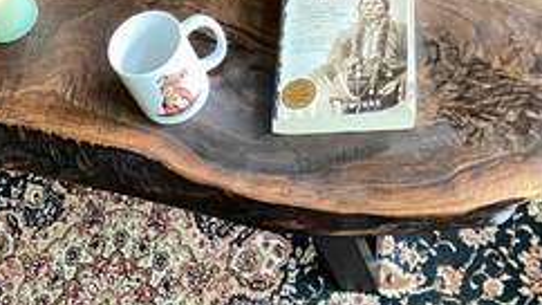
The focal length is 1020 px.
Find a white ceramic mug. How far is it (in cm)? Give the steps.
Location: (164, 63)
Endpoints: (137, 14), (193, 113)
Size in pixels = √((193 − 137)² + (113 − 14)²) = 114 px
True size ≈ 11.3 cm
Distance from the camera = focal length × true size ÷ size in pixels = 1020 × 11.3 ÷ 114 = 101.1 cm
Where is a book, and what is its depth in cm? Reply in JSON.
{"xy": [348, 41], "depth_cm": 102.4}
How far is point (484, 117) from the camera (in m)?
0.957
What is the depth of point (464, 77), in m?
0.988
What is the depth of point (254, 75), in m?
1.054
